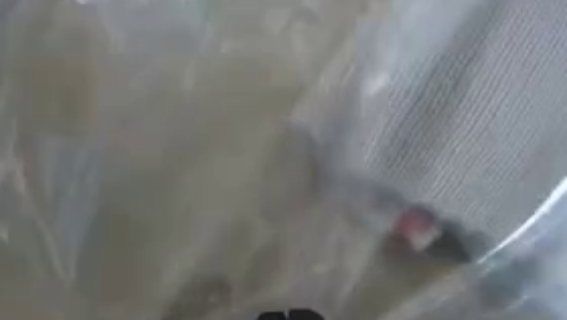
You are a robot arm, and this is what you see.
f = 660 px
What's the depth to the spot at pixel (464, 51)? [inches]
Maybe 5.0 inches.
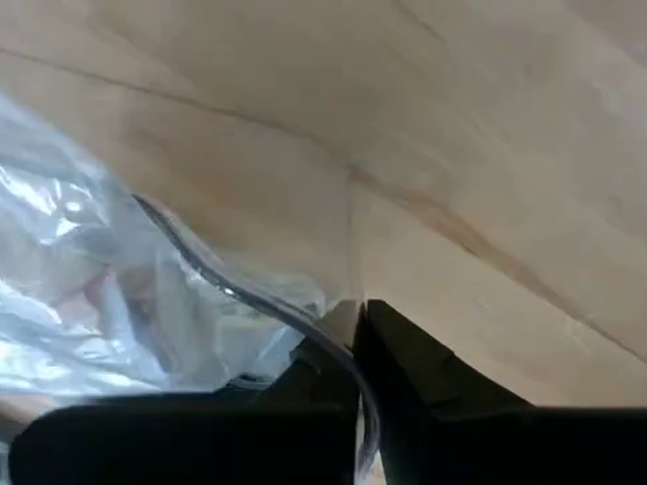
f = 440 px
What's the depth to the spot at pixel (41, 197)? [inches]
Maybe 8.3 inches.
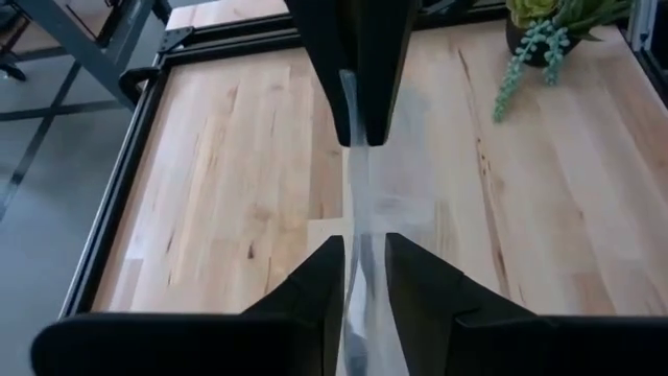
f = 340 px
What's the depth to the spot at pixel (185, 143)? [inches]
Maybe 20.7 inches.
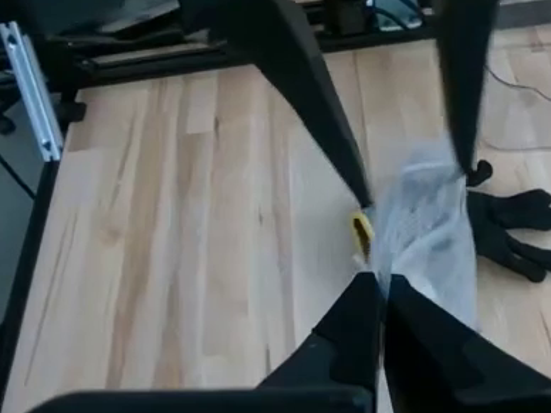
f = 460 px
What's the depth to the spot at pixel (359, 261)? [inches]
Maybe 17.0 inches.
